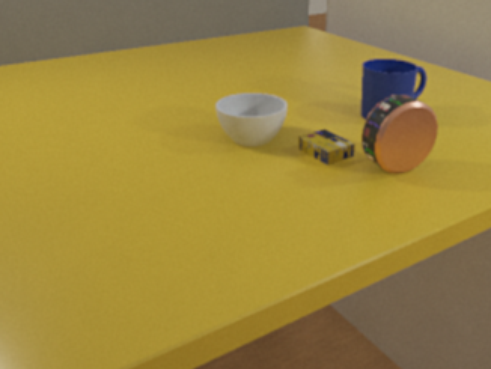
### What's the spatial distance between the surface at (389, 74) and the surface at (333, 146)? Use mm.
151

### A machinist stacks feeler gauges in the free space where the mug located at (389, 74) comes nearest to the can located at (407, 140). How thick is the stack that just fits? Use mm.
101

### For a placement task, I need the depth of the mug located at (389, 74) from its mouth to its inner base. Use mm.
71

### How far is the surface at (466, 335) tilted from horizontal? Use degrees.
90

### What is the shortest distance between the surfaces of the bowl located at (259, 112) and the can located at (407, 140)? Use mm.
109

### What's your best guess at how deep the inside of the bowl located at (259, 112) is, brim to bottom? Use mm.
40

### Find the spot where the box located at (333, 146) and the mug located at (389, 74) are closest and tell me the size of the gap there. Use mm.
99

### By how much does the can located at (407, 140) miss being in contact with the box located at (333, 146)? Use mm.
28

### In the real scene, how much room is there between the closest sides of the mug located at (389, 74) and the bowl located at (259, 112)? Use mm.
125

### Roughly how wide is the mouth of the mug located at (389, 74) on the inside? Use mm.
72

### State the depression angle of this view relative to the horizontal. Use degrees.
28

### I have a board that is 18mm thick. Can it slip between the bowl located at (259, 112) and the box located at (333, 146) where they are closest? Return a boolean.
True

